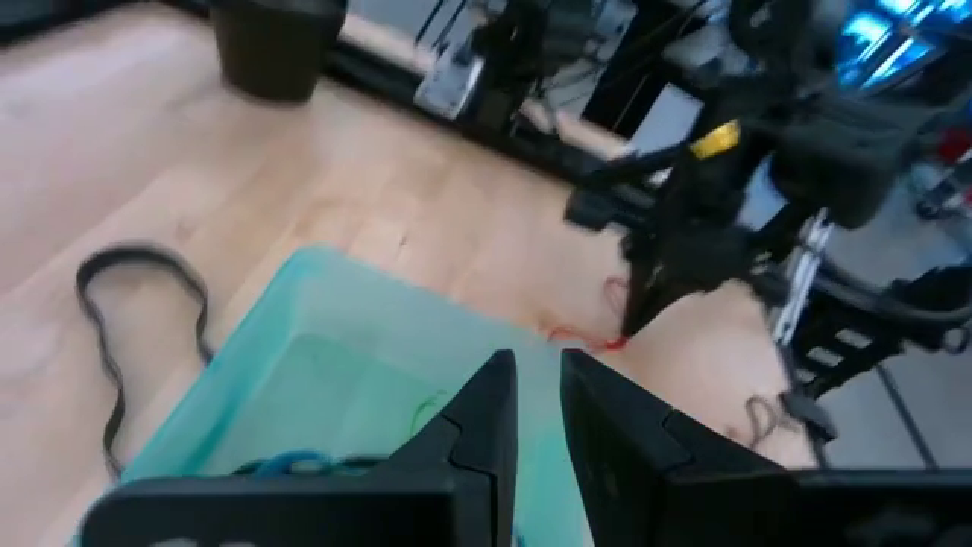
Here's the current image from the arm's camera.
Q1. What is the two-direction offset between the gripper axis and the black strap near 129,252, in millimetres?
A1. Left: 228 millimetres, down: 30 millimetres

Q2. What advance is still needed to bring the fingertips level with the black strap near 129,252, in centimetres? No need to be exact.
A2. 18 centimetres

